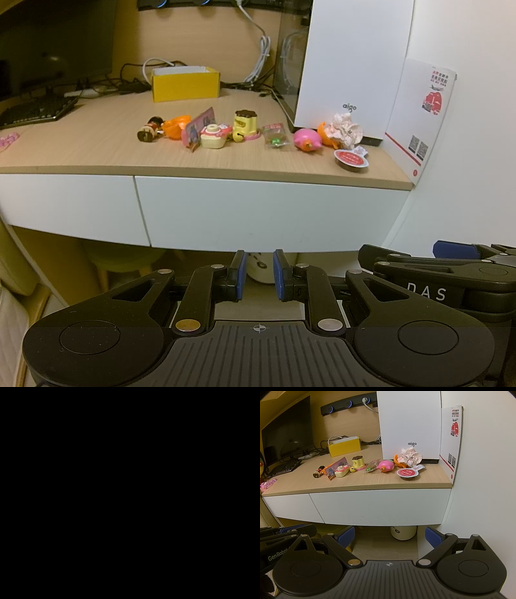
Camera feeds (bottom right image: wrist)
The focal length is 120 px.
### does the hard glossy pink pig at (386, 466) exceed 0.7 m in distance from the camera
no

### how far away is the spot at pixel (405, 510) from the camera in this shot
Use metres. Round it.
0.39 m from the camera.

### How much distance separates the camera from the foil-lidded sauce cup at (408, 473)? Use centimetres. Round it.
34 cm or so.

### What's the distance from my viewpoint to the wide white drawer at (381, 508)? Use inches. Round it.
The depth is 15 in.

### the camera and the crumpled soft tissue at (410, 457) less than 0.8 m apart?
yes

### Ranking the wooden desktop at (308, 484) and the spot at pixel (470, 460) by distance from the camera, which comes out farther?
The wooden desktop at (308, 484) is the more distant one.

